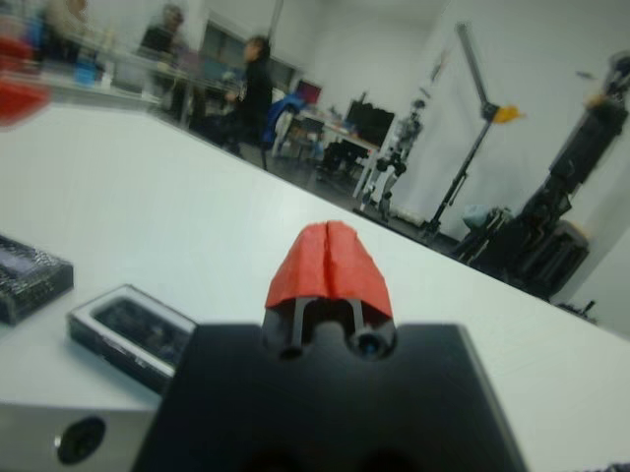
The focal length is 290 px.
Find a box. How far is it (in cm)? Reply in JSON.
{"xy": [132, 330], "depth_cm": 20.4}
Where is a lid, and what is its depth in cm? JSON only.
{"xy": [29, 276], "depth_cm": 20.3}
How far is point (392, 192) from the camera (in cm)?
340.3
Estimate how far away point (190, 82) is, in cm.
309.5
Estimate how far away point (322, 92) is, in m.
4.162
